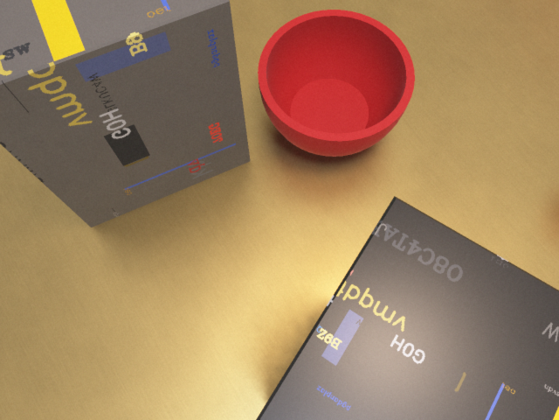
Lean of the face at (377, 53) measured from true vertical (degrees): 12
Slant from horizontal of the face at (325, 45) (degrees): 72
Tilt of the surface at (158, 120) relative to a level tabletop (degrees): 90
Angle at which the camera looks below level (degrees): 69
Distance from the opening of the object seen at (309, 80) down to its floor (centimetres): 4.0
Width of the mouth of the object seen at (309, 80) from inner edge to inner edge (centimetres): 7.7
